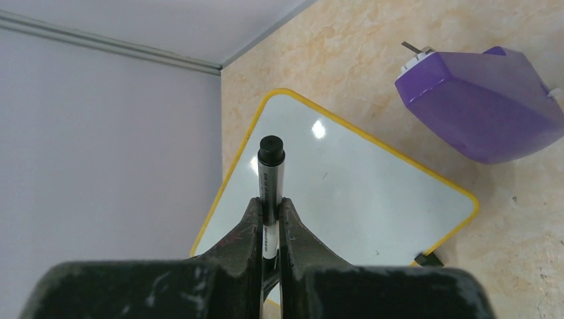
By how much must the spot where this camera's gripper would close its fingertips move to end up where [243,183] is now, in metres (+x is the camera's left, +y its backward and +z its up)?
(0.047, -0.228, -0.009)

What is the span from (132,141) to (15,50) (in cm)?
31.8

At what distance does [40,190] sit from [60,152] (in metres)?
0.098

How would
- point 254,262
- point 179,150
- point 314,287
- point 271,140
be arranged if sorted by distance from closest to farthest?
point 314,287 < point 254,262 < point 271,140 < point 179,150

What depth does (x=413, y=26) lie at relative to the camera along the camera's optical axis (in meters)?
0.423

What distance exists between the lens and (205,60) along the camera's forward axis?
91.7 cm

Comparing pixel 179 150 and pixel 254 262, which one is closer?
pixel 254 262

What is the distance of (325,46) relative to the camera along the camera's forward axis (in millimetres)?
563

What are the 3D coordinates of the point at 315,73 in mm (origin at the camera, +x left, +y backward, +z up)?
(-67, -584, 179)

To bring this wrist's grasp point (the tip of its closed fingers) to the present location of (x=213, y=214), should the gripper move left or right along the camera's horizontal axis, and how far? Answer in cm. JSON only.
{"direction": "left", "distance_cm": 9.6}

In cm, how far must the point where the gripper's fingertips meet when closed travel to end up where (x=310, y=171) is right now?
20.2

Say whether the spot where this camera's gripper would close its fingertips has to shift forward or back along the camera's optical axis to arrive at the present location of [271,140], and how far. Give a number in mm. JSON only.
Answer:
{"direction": "back", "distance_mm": 40}

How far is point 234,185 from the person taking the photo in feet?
1.254

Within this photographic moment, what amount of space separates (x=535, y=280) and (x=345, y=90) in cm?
37.1

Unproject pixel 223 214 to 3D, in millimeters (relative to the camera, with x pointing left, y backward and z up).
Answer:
(84, -414, -77)

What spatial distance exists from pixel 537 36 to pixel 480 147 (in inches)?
5.94

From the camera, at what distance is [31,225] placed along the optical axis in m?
0.655

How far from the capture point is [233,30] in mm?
746

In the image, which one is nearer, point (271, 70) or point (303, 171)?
point (303, 171)

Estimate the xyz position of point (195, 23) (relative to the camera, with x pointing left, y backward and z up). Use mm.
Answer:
(215, -711, 343)

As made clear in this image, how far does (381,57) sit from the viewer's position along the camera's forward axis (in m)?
0.465

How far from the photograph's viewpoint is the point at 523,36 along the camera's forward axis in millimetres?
321

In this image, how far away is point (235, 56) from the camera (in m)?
0.862

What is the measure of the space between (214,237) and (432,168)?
33.4 centimetres

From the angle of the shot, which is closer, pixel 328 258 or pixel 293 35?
pixel 328 258

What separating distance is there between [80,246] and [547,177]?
0.902m

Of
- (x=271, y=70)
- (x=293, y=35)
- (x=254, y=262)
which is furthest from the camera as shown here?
(x=271, y=70)
